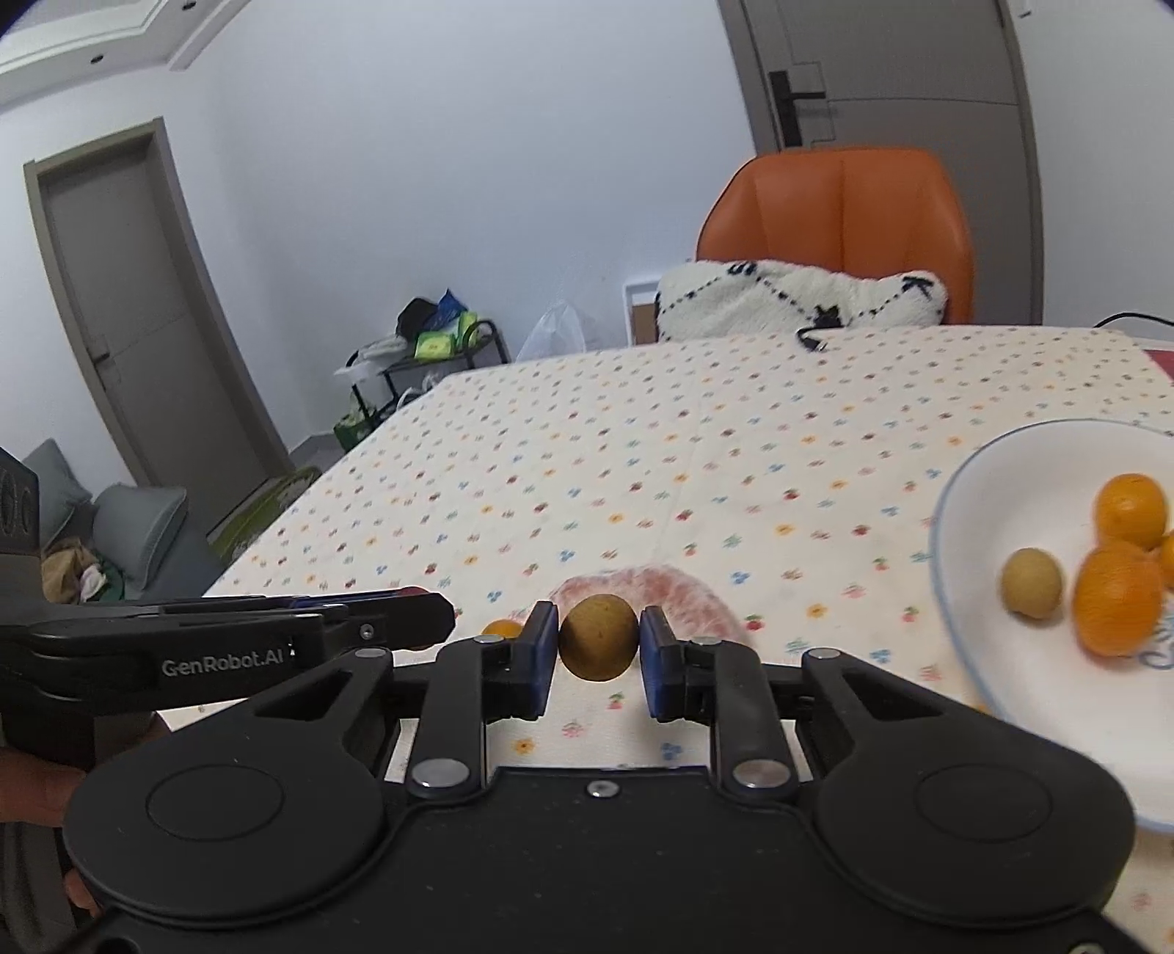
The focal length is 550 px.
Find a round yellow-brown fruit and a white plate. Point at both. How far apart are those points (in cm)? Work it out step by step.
Round yellow-brown fruit: pixel (599, 635), depth: about 12.5 cm
White plate: pixel (976, 514), depth: about 18.4 cm
Difference across the image: about 15.4 cm
Depth difference = 18.4 - 12.5 = 5.9 cm
Distance = sqrt(difference across the image^2 + depth difference^2) = sqrt(15.4^2 + 5.9^2) = 16.5 cm
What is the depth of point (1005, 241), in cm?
121.7
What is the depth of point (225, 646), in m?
0.09
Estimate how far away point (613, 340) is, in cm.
173.2
